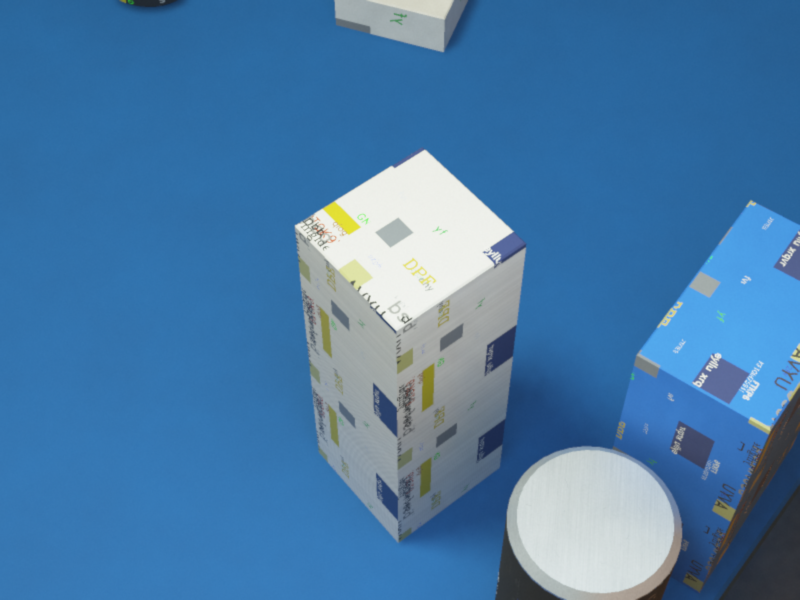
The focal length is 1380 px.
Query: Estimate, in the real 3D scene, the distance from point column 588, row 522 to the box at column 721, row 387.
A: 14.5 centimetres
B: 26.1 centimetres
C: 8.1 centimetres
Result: C: 8.1 centimetres
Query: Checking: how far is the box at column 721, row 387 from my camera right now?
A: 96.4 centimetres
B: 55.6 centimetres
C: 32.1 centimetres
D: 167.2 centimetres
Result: B: 55.6 centimetres
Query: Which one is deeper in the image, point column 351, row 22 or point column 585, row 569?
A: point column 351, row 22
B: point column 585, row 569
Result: A: point column 351, row 22
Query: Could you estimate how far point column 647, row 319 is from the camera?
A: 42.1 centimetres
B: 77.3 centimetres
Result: B: 77.3 centimetres
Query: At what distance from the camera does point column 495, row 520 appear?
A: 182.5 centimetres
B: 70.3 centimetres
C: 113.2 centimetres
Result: B: 70.3 centimetres
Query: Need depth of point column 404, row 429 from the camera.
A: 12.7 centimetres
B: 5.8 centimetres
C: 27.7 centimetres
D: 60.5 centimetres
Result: D: 60.5 centimetres
